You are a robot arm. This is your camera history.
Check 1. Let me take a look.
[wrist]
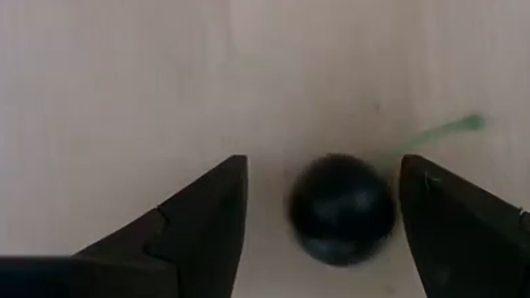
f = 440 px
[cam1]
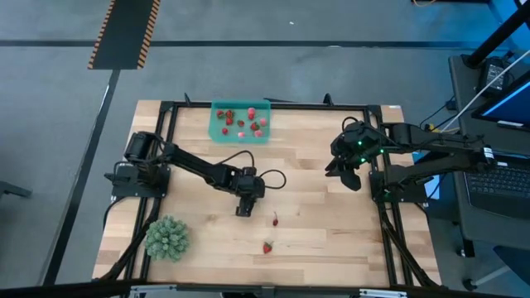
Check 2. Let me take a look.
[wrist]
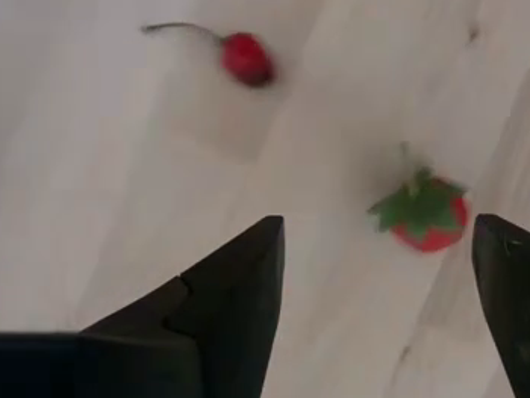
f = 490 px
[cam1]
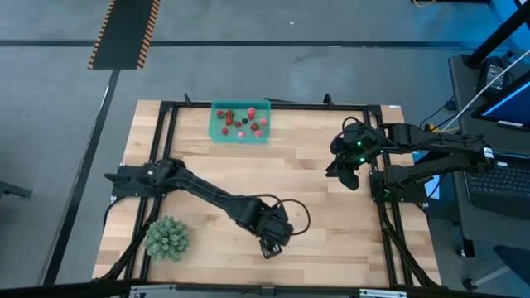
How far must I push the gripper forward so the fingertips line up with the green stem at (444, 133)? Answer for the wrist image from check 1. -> around 9 millimetres
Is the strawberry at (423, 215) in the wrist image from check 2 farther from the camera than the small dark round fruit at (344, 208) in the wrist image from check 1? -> yep
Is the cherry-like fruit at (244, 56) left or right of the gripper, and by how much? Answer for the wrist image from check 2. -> left by 41 millimetres
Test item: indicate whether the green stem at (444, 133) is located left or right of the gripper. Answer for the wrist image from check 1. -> right
